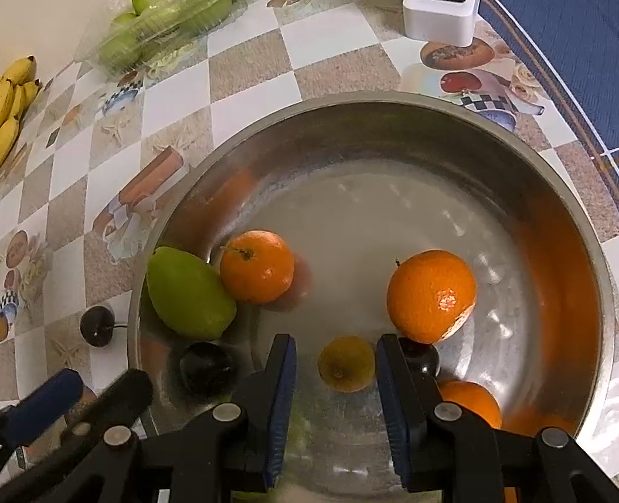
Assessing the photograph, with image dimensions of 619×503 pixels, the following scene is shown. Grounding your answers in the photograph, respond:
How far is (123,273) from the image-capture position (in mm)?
228

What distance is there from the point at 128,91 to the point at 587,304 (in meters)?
0.384

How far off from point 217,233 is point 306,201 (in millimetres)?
54

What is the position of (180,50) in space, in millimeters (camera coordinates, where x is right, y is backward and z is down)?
(-124, -286, -188)

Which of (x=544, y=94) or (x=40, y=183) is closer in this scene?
(x=544, y=94)

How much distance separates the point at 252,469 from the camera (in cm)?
6.5

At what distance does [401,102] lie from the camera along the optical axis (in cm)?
16.6

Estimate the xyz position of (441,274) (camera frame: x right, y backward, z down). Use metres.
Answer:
(0.051, -0.133, 0.009)

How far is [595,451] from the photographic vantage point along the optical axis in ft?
0.377

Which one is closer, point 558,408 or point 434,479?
point 434,479

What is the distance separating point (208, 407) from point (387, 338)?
0.385ft

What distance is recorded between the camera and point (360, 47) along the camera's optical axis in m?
0.225

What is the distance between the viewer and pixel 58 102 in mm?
351

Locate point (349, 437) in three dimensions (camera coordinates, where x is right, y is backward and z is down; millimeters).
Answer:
(19, -158, 91)

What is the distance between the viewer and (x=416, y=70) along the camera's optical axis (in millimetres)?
207

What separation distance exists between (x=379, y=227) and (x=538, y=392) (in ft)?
0.379

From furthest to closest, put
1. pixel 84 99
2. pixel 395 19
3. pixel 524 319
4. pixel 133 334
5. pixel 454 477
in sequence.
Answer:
1. pixel 84 99
2. pixel 395 19
3. pixel 133 334
4. pixel 524 319
5. pixel 454 477

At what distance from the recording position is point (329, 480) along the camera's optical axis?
0.504 ft

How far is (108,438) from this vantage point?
0.065 m

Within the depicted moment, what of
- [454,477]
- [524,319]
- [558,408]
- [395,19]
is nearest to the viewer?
[454,477]

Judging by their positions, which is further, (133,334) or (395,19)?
(395,19)

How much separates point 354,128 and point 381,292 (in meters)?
0.087

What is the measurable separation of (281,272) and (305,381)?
5.6 cm
